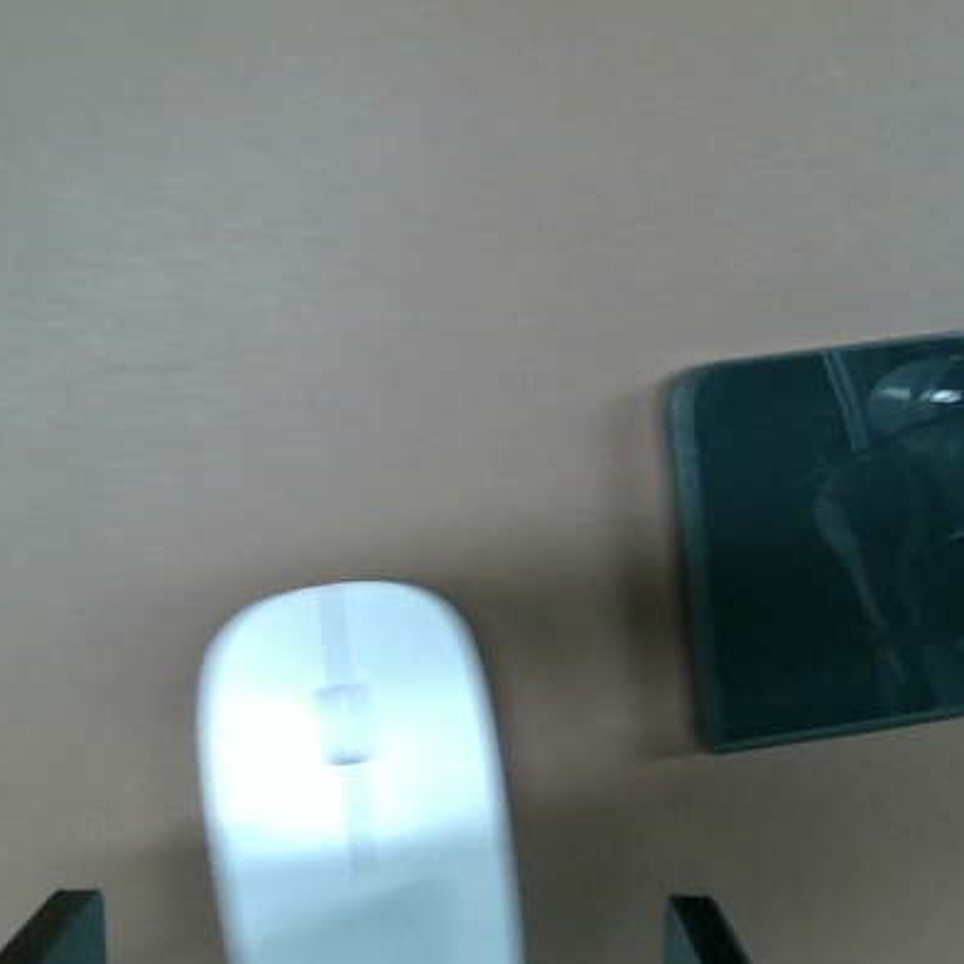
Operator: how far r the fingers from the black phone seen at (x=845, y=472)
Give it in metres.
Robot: The black phone seen at (x=845, y=472) is located 0.135 m from the end effector's fingertips.
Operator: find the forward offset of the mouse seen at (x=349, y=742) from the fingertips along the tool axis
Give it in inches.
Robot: Projected onto the approach axis, the distance from the fingertips to the mouse seen at (x=349, y=742) comes to 1.5 in.
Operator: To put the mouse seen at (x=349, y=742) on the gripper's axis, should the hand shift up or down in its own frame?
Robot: To aim directly at the mouse seen at (x=349, y=742), the end effector must shift, in its own frame, up.
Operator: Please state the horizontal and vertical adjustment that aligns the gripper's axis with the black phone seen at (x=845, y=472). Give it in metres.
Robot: The in-plane displacement from the gripper axis to the black phone seen at (x=845, y=472) amounts to 0.098 m right and 0.077 m up.
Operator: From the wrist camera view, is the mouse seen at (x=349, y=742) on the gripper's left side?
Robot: Yes
